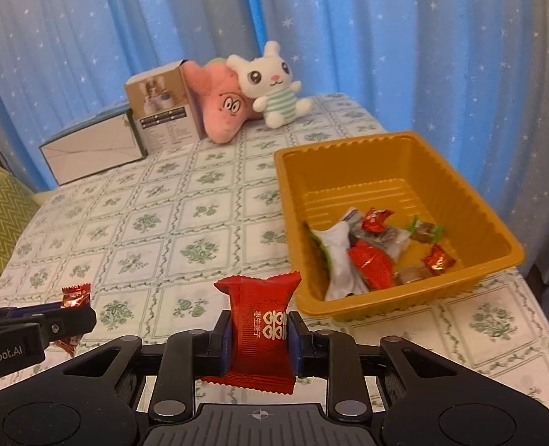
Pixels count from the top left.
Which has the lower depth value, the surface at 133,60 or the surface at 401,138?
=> The surface at 401,138
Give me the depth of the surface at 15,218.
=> ~996mm
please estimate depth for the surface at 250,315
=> ~127mm
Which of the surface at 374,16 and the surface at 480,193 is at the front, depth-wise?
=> The surface at 374,16
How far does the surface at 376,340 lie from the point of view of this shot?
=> ~255mm
